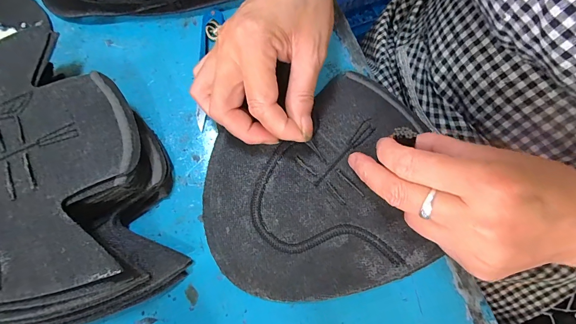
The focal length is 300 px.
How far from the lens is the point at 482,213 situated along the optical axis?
151mm

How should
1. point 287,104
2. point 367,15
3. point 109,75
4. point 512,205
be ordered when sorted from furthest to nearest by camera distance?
point 367,15 > point 109,75 > point 287,104 > point 512,205

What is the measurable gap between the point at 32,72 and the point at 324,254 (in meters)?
0.248

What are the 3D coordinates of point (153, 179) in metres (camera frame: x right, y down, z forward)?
(-0.098, 0.013, 0.217)

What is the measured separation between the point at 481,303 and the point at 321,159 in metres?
0.146

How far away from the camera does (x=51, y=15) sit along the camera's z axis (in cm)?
27.5

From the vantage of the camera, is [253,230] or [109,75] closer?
[253,230]

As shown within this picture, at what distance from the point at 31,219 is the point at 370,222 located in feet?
0.709

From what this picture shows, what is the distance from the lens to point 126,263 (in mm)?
196

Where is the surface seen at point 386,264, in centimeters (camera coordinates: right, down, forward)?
(6.7, 7.0, 20.4)

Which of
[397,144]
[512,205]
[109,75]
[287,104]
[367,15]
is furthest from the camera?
[367,15]

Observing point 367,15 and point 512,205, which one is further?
point 367,15

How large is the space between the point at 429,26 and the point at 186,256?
1.067 ft

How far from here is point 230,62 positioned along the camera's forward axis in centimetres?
19.6

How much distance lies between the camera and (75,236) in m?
0.178

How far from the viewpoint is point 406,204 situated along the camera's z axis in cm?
17.4

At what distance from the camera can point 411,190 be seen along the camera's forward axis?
172 mm

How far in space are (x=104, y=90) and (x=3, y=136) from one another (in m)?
0.068

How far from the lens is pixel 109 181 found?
0.640 feet

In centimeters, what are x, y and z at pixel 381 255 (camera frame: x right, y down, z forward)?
(6.4, 6.4, 20.6)

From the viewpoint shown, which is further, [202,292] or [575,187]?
[202,292]

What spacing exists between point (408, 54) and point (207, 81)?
247 millimetres

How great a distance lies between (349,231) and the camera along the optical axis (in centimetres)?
21.1
